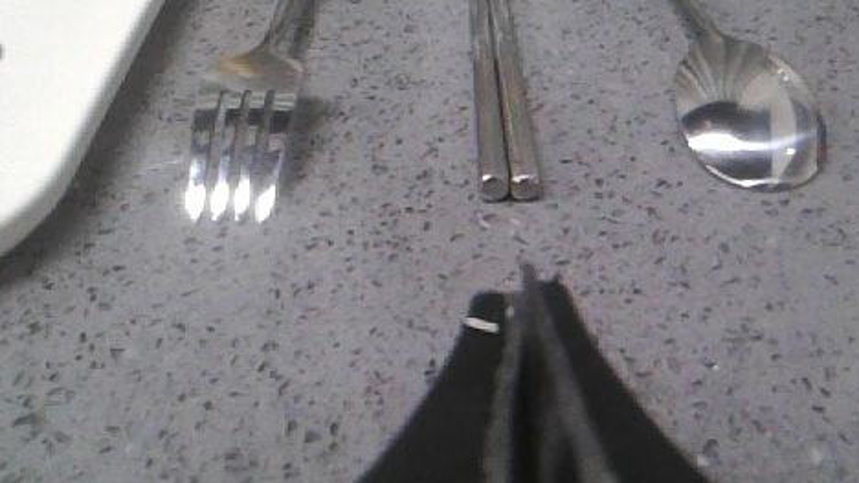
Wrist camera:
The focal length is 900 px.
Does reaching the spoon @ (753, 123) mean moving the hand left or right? right
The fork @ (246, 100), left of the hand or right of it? left
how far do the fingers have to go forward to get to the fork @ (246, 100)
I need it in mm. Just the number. 106
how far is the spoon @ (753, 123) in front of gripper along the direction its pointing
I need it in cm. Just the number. 12.0
